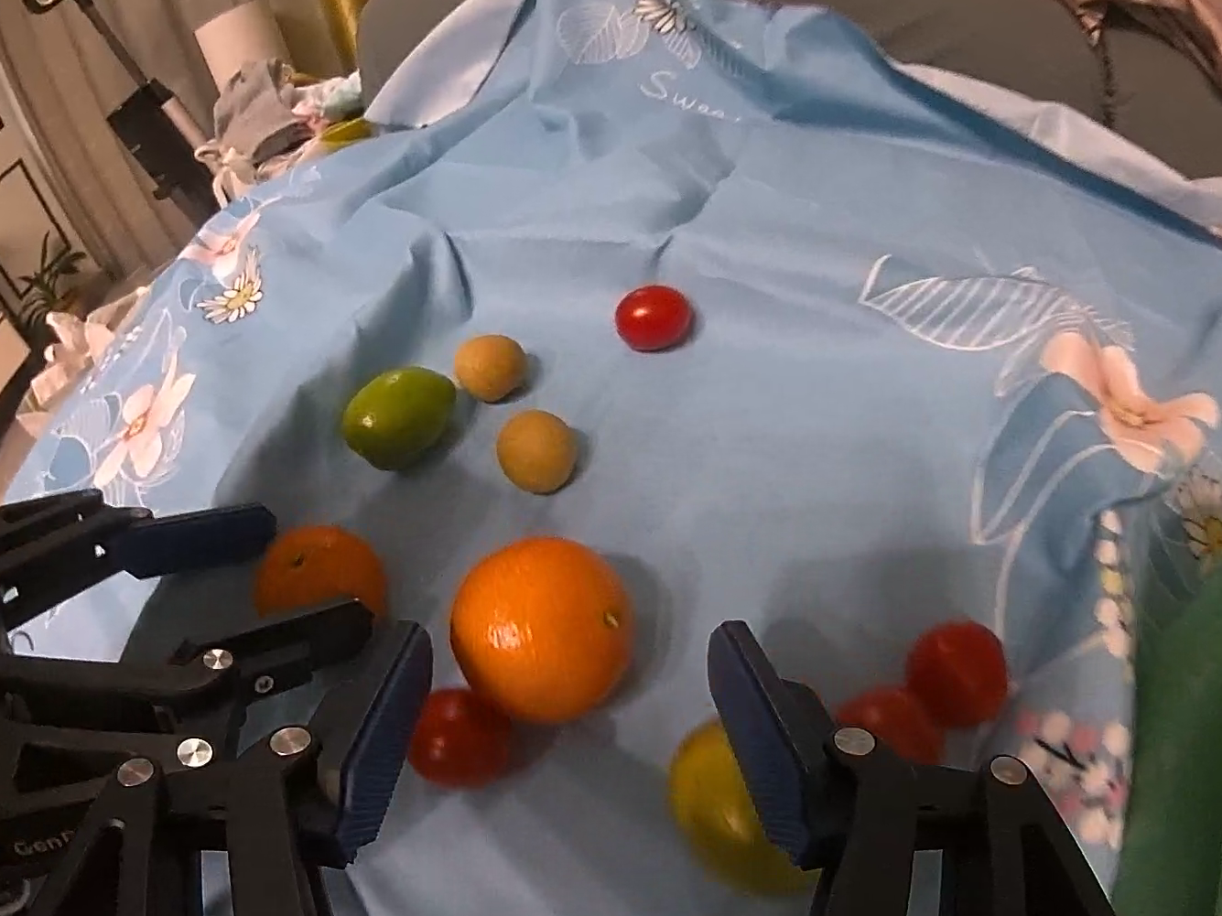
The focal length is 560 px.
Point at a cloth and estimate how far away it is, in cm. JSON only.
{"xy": [961, 380], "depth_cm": 17.1}
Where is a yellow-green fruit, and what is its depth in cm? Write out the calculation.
Position in the image: (534, 446)
Edges: (499, 434), (573, 467)
Span in pixels = sqrt((573 - 499)^2 + (467 - 434)^2) = 81 px
Actual span ≈ 2.6 cm
Distance from the camera = focal length * actual span / span in pixels = 560 * 2.6 / 81 = 18.0 cm
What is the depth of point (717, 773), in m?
0.10
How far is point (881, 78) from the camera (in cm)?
29.7
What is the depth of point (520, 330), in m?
0.24
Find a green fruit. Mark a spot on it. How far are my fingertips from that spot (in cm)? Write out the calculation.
Where the fingertips would meet: at (573, 640), depth ≈ 12.9 cm
Green fruit: at (396, 416), depth ≈ 18.7 cm
Ahead = object depth - fingertip depth = 18.7 - 12.9 = 5.8 cm
Right of the fingertips ≈ -6.0 cm
Down from the fingertips ≈ -6.0 cm
Straight-line distance = sqrt(ahead^2 + right^2 + down^2) = sqrt(5.8^2 + (-6.0)^2 + (-6.0)^2) = 10.3 cm
